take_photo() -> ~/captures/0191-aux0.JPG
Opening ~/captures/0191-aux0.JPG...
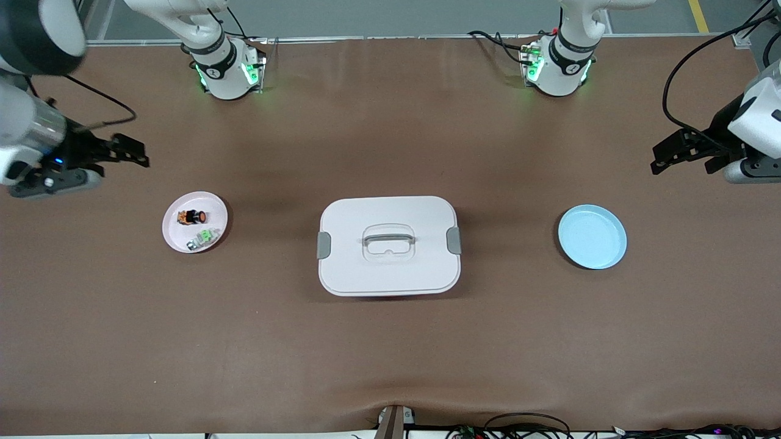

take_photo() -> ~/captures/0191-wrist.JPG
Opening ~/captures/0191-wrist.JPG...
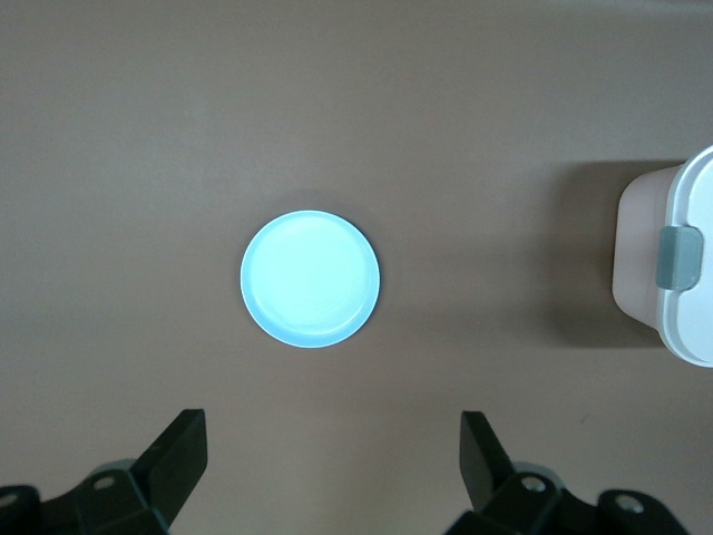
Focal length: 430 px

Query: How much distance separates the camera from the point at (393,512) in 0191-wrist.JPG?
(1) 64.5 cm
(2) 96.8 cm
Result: 1
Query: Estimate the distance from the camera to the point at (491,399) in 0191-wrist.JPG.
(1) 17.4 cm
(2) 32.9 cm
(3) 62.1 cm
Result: 3
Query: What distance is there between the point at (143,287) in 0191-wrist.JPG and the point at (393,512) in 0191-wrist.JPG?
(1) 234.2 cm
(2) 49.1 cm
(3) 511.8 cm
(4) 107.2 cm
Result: 2
